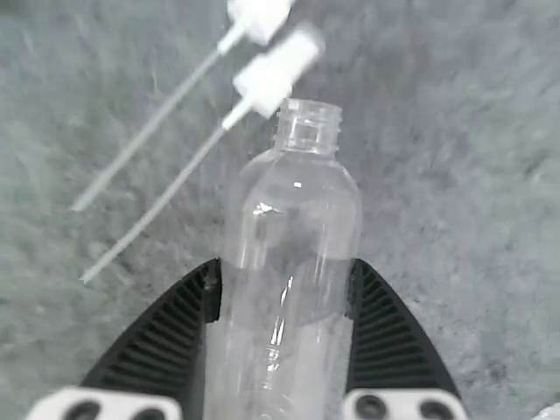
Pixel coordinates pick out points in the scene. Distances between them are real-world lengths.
Q1. How long would a straight line from the point at (534, 220) to the point at (222, 108) be? Answer in a sentence.
A1. They're about 19.9 cm apart.

Q2. What depth would a depth sensor at the camera report for the point at (381, 133)? Answer in a sentence.
A2. It's about 22.0 cm away.

Q3. which of the point at (222, 108) and the point at (380, 295) does the camera see from farther away
Answer in a sentence.
A3. It would be the point at (222, 108).

Q4. Please estimate how far the point at (163, 248) lies from the point at (375, 86). Answer in a sentence.
A4. It's about 14.3 cm.

